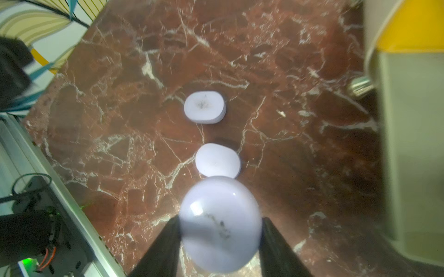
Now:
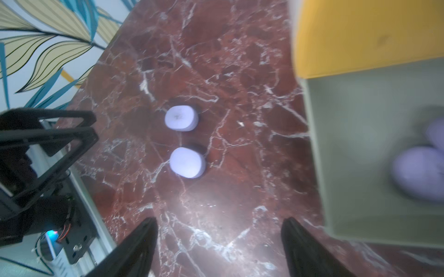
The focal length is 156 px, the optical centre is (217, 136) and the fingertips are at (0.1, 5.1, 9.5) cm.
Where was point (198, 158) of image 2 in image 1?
[234, 155]
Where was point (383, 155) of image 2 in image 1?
out of view
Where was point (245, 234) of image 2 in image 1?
[301, 248]
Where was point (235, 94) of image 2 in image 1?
[271, 78]
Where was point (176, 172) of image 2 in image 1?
[203, 174]
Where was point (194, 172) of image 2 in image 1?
[230, 173]
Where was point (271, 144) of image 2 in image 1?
[323, 137]
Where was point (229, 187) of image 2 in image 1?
[273, 191]
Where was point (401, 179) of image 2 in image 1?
out of view
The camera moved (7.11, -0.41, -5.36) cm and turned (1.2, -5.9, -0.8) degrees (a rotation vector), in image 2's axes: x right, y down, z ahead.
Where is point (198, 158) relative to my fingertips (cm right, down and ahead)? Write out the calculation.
Same point in image 1: (234, 155)
Lens distortion: small
Corrected for the turn = (234, 155) rotated by (-1.2, 5.9, 0.8) degrees = (250, 159)
Disparity in x = 250 - 198 = 52 px
Pixels from centre = 250 - 217 = 33 px
Depth = (focal length × move right - pixels from centre × move ahead) / disparity = (156 × 7.11 - 33 × (-5.36)) / 52 = (1109.16 - (-176.88)) / 52 = 1286.04 / 52 = 24.7 cm
Right of the camera ≈ -3.2 cm
Down from the camera ≈ 3.2 cm
From the fingertips = (right, down, depth) - fingertips = (-3.2, 3.2, 24.7) - (0.1, 5.1, 9.5) = (-3.3, -1.9, 15.2) cm
Between the fingers? no
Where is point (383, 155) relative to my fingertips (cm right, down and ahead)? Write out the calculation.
Same point in image 1: out of view, so can't triangulate
Estimated depth ≈ 18.0 cm
Right of the camera = (x - centre x) × depth / focal length = (383 - 217) × 18.0 / 156 = 19.2 cm
Down from the camera = (y - centre y) × depth / focal length = (155 - 136) × 18.0 / 156 = 2.2 cm
From the fingertips = (right, down, depth) - fingertips = (19.2, 2.2, 18.0) - (0.1, 5.1, 9.5) = (19.1, -2.9, 8.5) cm
Between the fingers? no
